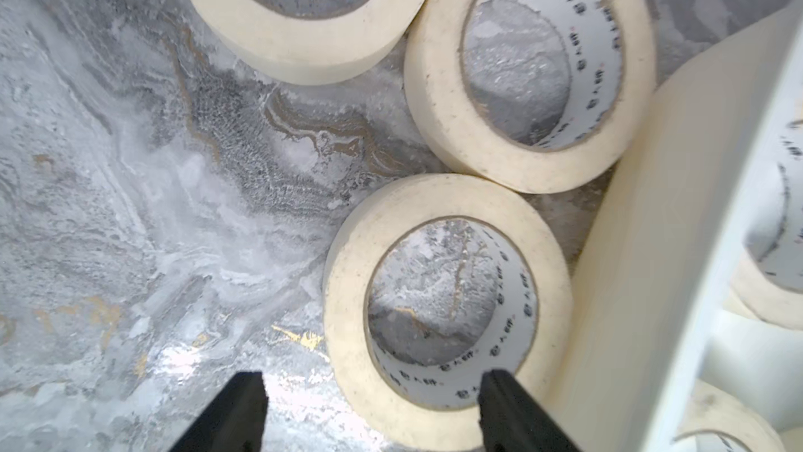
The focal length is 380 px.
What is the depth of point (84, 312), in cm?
17.7
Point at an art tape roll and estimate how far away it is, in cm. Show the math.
Pixel: (416, 402)
Edge pixels: (448, 174), (448, 451)
Size in pixels = 451 - 174 = 277 px
True size ≈ 11.4 cm
Distance from the camera = focal length * true size / size in pixels = 380 * 11.4 / 277 = 15.6 cm
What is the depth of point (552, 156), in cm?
17.1
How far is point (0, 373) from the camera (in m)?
0.17
